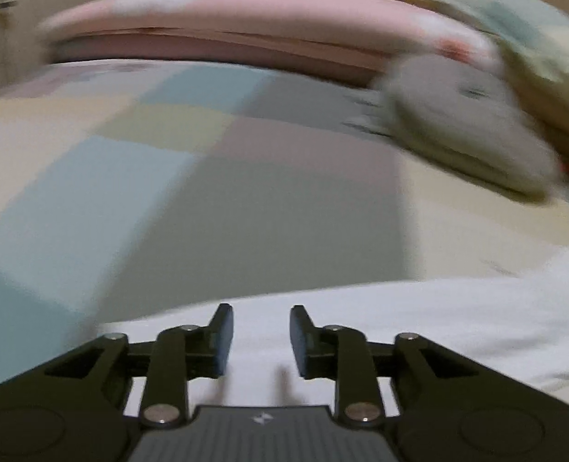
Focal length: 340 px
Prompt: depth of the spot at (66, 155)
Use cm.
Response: 34.5 centimetres

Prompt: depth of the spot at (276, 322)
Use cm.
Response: 21.4 centimetres

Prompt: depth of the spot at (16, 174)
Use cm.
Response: 30.9 centimetres

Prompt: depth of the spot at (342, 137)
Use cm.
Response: 44.3 centimetres

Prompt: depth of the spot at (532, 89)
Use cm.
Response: 50.6 centimetres

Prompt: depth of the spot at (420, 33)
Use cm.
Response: 53.4 centimetres

